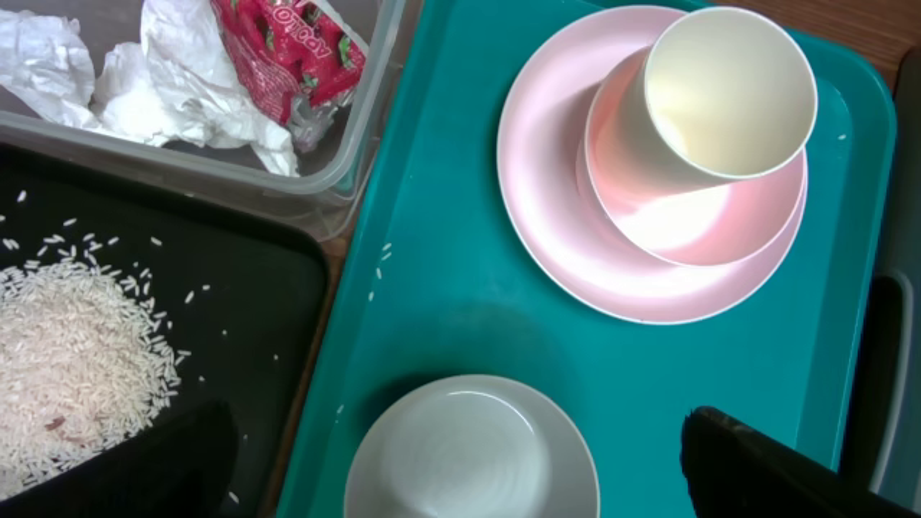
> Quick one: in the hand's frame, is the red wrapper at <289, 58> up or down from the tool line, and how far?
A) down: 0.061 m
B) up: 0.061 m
B
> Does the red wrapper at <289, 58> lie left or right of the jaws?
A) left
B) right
A
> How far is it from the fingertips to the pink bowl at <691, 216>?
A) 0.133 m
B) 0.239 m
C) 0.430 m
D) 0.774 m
B
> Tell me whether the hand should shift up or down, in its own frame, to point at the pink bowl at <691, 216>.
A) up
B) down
B
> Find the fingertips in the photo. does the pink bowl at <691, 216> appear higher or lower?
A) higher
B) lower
A
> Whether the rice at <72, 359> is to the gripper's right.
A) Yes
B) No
B
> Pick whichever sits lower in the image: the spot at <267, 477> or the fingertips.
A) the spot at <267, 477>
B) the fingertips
A
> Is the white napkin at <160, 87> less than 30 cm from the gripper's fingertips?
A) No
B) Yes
B
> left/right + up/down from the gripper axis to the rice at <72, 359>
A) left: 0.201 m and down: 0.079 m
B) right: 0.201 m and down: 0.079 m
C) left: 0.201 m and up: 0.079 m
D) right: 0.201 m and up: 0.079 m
A
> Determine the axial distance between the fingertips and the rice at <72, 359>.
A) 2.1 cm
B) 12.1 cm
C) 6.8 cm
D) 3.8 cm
B
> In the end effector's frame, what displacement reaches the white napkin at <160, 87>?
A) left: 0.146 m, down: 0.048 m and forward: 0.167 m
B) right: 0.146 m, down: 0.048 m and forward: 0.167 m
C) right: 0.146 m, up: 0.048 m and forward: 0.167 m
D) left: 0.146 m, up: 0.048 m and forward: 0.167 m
D
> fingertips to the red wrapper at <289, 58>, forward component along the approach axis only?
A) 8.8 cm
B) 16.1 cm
B
